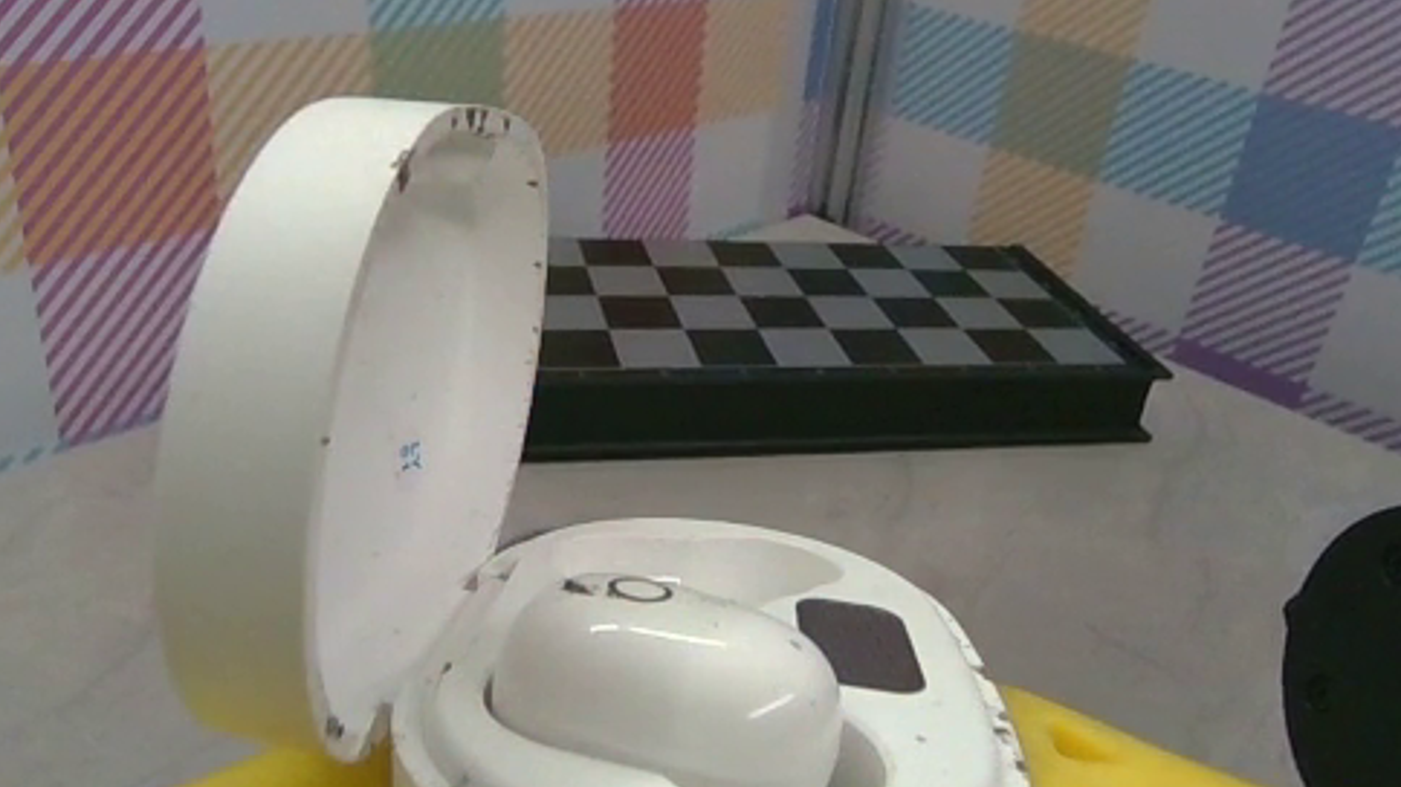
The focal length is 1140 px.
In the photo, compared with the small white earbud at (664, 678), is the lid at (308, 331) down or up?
up

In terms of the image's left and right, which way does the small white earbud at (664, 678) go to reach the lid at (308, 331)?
left

